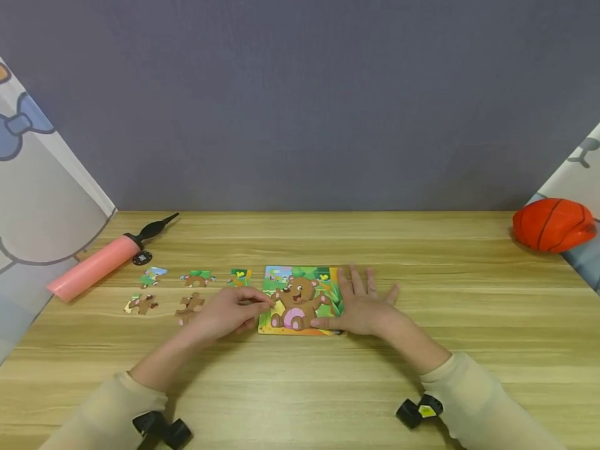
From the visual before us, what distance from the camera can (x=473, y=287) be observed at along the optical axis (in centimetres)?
52.6

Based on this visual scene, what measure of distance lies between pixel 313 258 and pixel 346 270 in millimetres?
72

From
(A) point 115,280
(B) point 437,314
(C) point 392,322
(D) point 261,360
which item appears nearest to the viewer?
(C) point 392,322

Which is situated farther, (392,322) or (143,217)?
(143,217)

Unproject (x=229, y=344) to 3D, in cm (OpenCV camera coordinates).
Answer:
(-11.1, 20.8, 44.1)

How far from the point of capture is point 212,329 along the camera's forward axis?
1.239 feet

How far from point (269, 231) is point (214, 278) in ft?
0.54

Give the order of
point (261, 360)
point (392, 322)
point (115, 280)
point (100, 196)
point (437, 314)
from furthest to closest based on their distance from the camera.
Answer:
point (100, 196) > point (115, 280) > point (437, 314) > point (261, 360) > point (392, 322)

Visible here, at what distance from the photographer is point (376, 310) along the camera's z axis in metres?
0.43

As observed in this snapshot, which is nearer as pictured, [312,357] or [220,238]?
[312,357]

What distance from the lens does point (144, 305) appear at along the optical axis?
1.638ft

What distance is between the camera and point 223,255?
586 mm

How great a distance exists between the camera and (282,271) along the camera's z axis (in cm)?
55.5

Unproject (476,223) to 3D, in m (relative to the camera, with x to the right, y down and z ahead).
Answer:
(0.398, -0.004, 0.647)

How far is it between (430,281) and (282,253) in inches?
11.49

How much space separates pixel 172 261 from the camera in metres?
0.57

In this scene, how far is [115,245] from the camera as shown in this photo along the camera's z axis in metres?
0.55

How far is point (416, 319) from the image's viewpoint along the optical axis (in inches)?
18.98

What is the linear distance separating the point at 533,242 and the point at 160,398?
0.70m

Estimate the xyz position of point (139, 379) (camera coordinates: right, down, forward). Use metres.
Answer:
(-0.193, 0.206, 0.334)

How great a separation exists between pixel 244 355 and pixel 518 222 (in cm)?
60.3

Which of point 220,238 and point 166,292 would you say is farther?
point 220,238

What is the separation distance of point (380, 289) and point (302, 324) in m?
0.16
